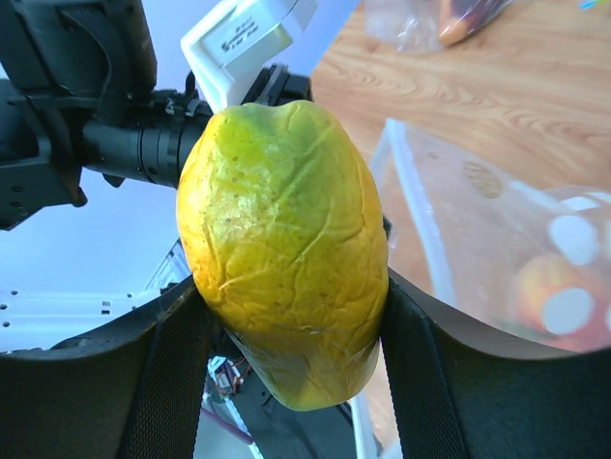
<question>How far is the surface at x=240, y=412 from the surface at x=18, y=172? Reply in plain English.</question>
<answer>A straight line from the surface at x=240, y=412 to the surface at x=18, y=172 would be 42.0 centimetres long.</answer>
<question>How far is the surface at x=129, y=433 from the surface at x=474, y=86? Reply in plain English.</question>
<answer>A straight line from the surface at x=129, y=433 to the surface at x=474, y=86 would be 52.0 centimetres long.</answer>
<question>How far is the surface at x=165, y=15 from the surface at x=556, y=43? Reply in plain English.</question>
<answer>A straight line from the surface at x=165, y=15 to the surface at x=556, y=43 would be 54.1 centimetres long.</answer>
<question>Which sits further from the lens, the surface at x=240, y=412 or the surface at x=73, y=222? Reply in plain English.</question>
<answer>Depth comparison of the surface at x=73, y=222 and the surface at x=240, y=412: the farther is the surface at x=73, y=222.</answer>
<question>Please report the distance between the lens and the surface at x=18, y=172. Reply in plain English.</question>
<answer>From the viewpoint of this photo, the surface at x=18, y=172 is 20.5 centimetres away.</answer>
